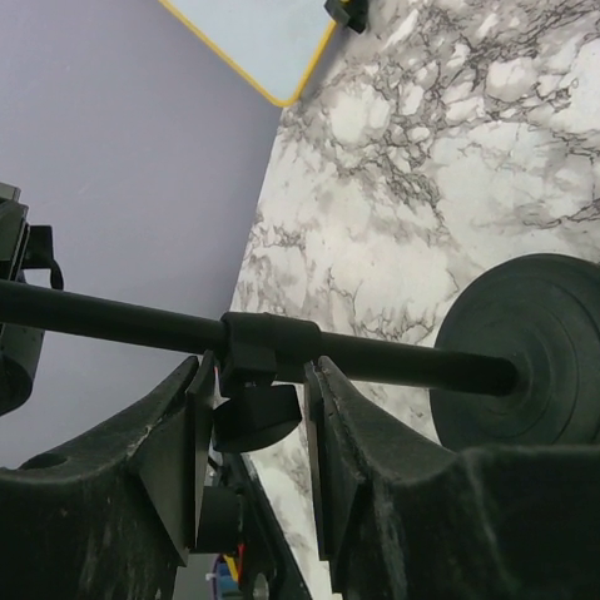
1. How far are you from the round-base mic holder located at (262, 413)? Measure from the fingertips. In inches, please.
0.7
